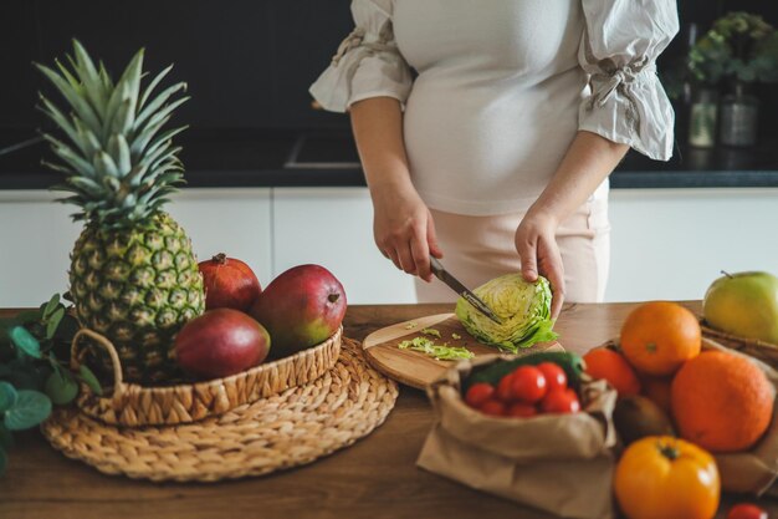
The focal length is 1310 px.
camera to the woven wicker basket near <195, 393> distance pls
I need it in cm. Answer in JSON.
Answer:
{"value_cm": 130.0}
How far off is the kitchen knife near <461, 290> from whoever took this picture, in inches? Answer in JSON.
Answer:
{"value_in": 61.7}
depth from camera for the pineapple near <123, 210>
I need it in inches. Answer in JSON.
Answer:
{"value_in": 52.2}
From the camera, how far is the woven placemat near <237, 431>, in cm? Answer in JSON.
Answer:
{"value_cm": 129.1}
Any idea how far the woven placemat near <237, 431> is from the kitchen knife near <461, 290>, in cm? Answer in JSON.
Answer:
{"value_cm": 38.6}
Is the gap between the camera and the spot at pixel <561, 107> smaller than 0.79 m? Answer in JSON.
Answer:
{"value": false}
